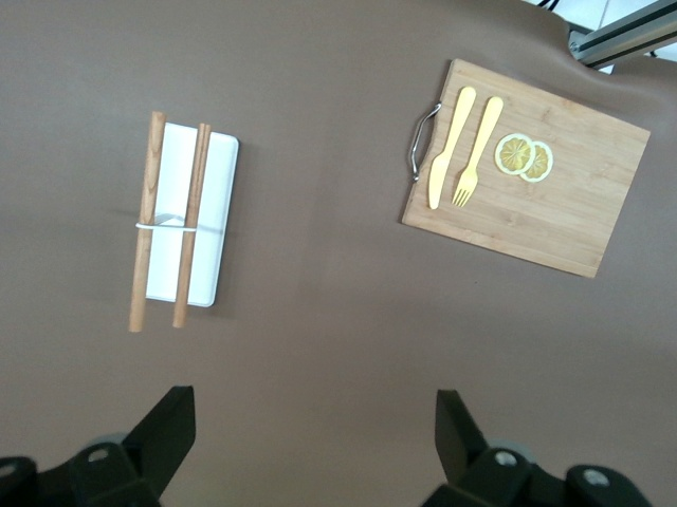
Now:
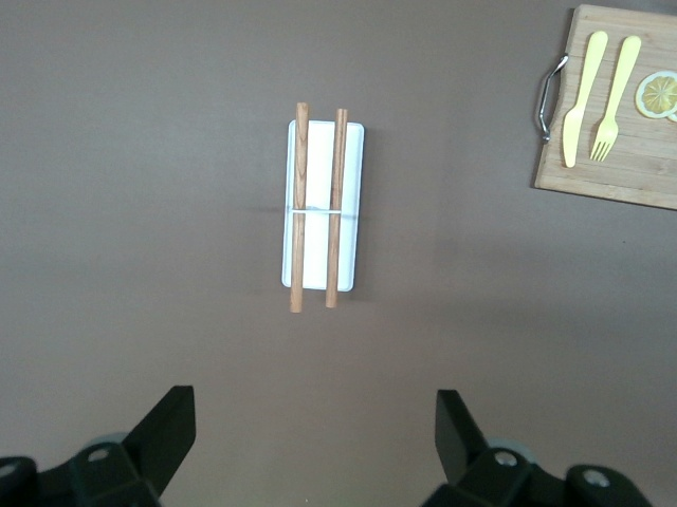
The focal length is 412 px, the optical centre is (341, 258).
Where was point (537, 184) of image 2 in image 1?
[404, 220]
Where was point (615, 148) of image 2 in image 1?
[473, 196]
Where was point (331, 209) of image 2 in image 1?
[185, 226]
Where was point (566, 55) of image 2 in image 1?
[440, 103]
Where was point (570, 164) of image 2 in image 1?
[434, 206]
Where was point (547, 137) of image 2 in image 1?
[416, 177]
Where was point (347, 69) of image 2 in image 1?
[227, 77]
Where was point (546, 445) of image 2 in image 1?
[390, 463]
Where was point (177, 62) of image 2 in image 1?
[27, 32]
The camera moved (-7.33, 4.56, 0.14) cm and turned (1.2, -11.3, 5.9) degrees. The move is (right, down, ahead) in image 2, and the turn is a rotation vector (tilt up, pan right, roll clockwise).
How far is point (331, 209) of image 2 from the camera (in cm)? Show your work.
Match in image 1: (185, 226)
Lens distortion: small
Corrected for the turn = (185, 226) rotated by (-1.2, 11.3, -5.9) degrees = (271, 247)
Shift in x = 271 - 331 = -60 px
Pixels from centre = 271 - 341 = -70 px
Depth = (focal length × move right - pixels from centre × move ahead) / shift = (412 × (-7.33) - (-70) × 0.14) / (-60) = (-3019.96 - (-9.8)) / (-60) = -3010.16 / (-60) = 50.2 cm
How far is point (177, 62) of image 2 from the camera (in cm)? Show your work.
Match in image 1: (27, 32)
Lens distortion: small
Corrected for the turn = (27, 32) rotated by (-1.2, 11.3, -5.9) degrees = (125, 94)
Shift in x = 125 - 177 = -52 px
Pixels from centre = 125 - 341 = -216 px
Depth = (focal length × move right - pixels from centre × move ahead) / shift = (412 × (-7.33) - (-216) × 0.14) / (-52) = (-3019.96 - (-30.24)) / (-52) = -2989.72 / (-52) = 57.5 cm
